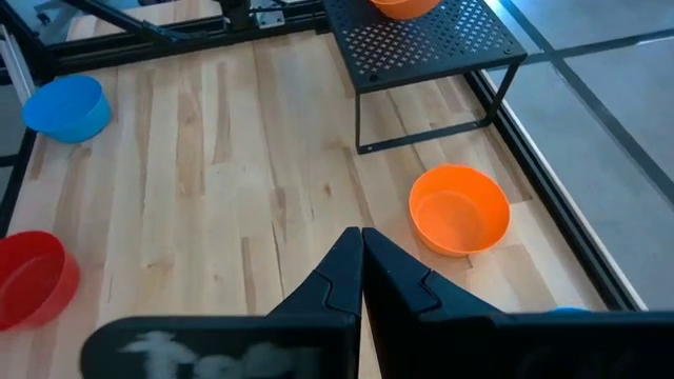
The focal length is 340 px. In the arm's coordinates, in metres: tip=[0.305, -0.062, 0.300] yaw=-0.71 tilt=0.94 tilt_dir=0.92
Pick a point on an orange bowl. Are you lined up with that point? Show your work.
Orange bowl: pixel (459, 208)
Spot straight below the gripper: (370, 361)
Offset right in the picture ≈ 0.129 m
Offset up in the picture ≈ 0.182 m
Picture right, in the arm's axes = (cos(yaw), sin(yaw)) = (cos(-0.71), sin(-0.71)) = (0.758, -0.652)
Picture up, in the arm's axes = (-sin(yaw), cos(yaw)) = (0.652, 0.758)
Move = offset right * picture right + offset up * picture up = 0.129 * (0.758, -0.652) + 0.182 * (0.652, 0.758) = (0.216, 0.054) m
New position = tip + move = (0.305, -0.062) + (0.216, 0.054) = (0.521, -0.008) m
Distance to move = sqrt(0.216^2 + 0.054^2) = 0.223 m
Lined up (within 0.02 m)? 0.223 >= 0.02, so no
